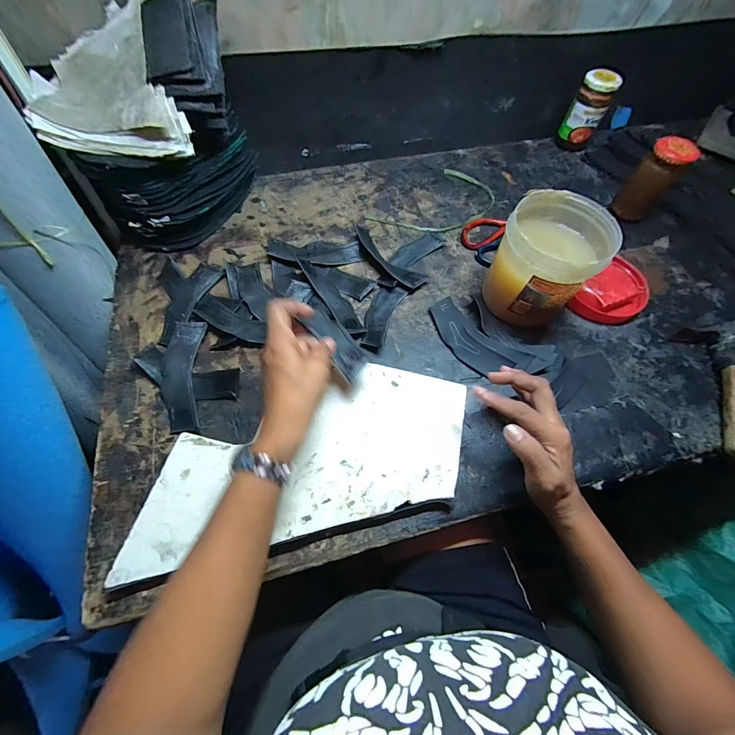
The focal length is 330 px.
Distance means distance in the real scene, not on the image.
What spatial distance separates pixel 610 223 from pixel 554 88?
0.433 meters

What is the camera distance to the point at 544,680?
201 mm

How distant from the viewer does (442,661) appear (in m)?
0.215

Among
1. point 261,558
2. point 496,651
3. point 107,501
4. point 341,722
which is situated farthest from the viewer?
point 107,501

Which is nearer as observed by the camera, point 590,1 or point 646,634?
point 646,634

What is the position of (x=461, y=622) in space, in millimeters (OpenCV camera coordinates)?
(93, 251, 329)

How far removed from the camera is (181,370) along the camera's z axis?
0.410 m

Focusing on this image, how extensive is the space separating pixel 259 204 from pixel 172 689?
0.596m

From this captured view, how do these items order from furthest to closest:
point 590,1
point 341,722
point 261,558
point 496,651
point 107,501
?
1. point 590,1
2. point 107,501
3. point 261,558
4. point 496,651
5. point 341,722

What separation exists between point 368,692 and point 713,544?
916 mm

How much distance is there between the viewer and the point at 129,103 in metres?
0.391

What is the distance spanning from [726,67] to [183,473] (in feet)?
3.878

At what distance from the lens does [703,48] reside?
69.0cm

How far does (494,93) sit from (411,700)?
33.20 inches

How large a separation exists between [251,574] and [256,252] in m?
0.432

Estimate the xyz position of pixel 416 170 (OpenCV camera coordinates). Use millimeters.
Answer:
(90, -365, 618)

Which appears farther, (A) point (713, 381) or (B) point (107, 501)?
(A) point (713, 381)

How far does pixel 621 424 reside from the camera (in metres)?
0.407

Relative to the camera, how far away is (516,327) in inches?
18.20

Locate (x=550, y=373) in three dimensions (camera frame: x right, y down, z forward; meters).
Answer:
(0.235, 0.008, 0.428)

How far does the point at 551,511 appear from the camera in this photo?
32.6 centimetres

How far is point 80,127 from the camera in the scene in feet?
1.321

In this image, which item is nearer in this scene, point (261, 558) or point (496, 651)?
point (496, 651)
